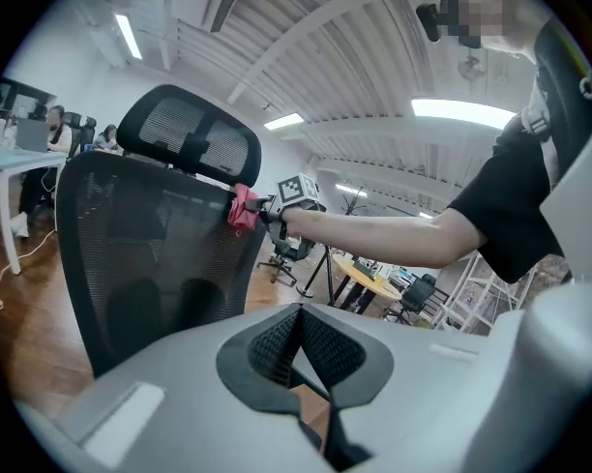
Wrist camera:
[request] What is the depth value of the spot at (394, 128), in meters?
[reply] It's roughly 1.573 meters from the lens.
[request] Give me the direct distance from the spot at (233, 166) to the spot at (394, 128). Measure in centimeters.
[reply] Approximately 243.3 centimeters.
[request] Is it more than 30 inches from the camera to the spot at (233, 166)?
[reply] No
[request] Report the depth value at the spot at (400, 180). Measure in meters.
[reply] Its depth is about 2.815 meters.
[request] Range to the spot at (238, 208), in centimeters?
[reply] Somewhere near 36.4 centimeters.
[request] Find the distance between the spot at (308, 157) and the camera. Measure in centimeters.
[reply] It's 433.1 centimeters away.
